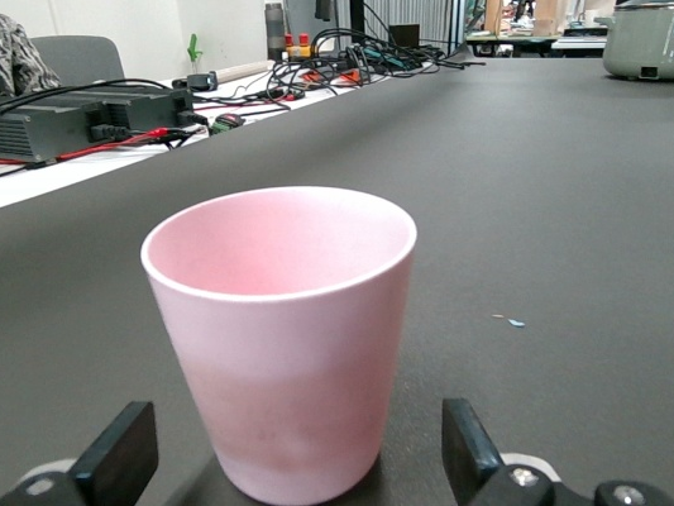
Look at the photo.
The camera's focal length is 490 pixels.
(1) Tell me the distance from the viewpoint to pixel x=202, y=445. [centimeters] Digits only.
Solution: 17.3
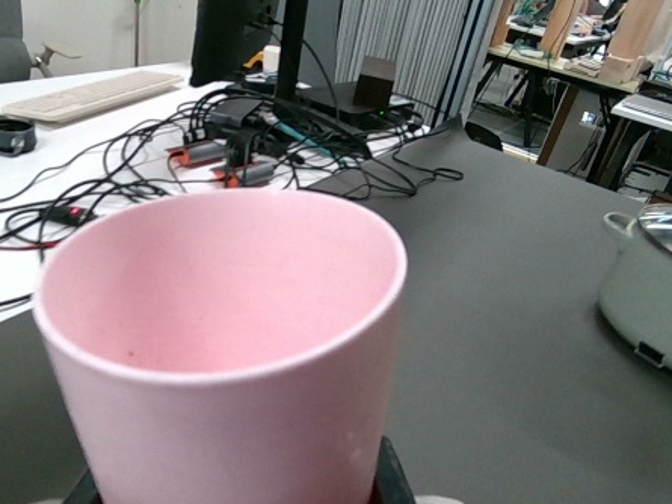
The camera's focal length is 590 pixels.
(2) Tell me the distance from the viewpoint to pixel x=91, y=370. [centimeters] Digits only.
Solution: 8.2
